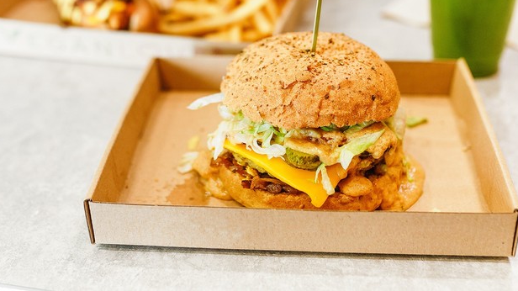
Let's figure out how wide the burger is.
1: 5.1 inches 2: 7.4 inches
1
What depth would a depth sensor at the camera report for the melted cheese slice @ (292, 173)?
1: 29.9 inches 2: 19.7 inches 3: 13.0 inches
2
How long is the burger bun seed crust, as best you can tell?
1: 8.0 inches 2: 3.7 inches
2
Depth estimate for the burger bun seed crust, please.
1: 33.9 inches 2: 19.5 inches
2
